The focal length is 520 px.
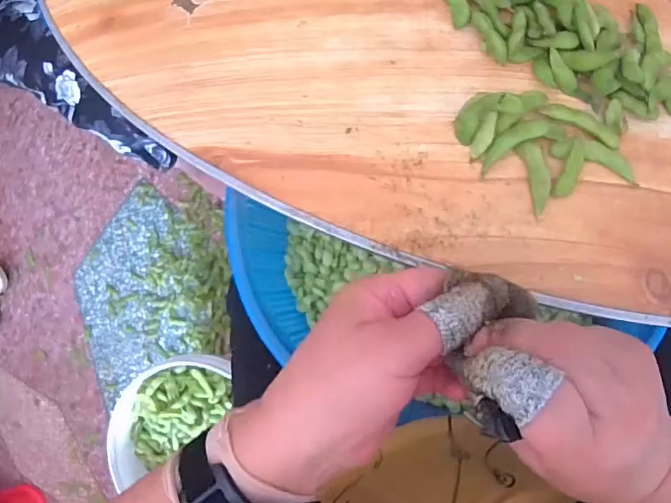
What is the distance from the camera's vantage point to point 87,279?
1203mm

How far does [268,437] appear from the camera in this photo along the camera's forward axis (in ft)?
0.692

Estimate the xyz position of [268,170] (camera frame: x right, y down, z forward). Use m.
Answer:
(-0.040, -0.050, 0.317)

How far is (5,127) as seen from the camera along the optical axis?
134.2 cm

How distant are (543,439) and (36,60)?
0.789m

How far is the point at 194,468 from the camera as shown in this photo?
224 mm

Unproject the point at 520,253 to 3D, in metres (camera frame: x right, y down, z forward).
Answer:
(0.104, -0.001, 0.282)

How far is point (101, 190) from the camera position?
1239mm

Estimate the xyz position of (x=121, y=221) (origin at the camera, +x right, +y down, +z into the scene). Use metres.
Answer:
(-0.523, -0.086, 1.207)

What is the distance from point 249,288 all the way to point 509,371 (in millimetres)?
314

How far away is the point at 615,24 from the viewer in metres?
0.281

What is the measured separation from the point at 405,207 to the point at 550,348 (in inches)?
5.09

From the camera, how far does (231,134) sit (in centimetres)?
32.5

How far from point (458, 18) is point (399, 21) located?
0.126 ft

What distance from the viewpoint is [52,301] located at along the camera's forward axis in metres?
1.232

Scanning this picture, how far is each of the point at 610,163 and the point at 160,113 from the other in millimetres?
291

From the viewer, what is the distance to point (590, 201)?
0.904 feet
